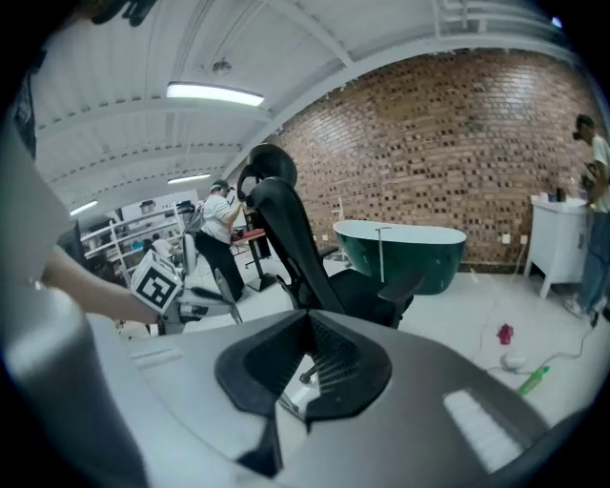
Operator: Quick one: depth of pixel (420, 225)?
A: 1.90 meters
B: 1.34 meters
Robot: B
Operator: What's the distance to pixel (203, 223) from the camera position?
A: 0.87 meters
B: 1.26 meters
Robot: B
Operator: I'd like to know the distance between pixel (254, 227) and pixel (203, 223).
A: 0.36 meters
B: 0.78 meters
C: 1.70 meters
D: 0.17 meters
Robot: C
Operator: How far back from the lens is pixel (212, 323)?
A: 1.34 meters
B: 2.02 meters
C: 0.89 meters
Robot: A
